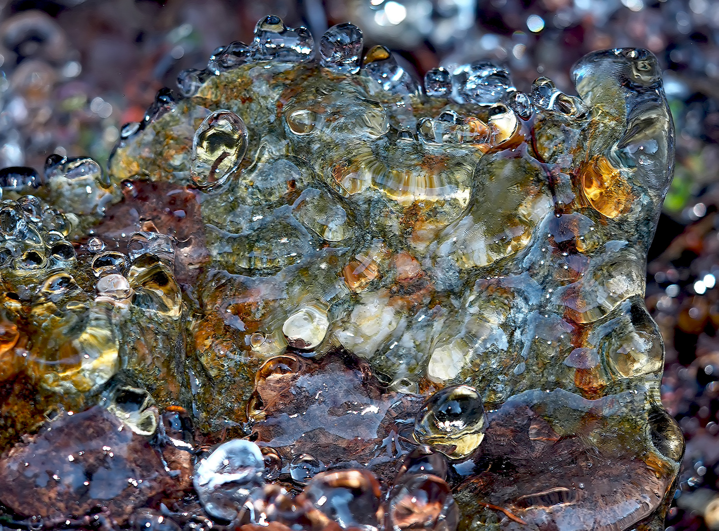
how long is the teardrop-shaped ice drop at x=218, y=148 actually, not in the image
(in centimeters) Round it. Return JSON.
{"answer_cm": 1}
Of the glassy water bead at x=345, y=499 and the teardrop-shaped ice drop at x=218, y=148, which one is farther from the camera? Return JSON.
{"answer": "teardrop-shaped ice drop"}
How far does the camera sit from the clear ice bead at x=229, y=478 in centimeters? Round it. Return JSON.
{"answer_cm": 11}
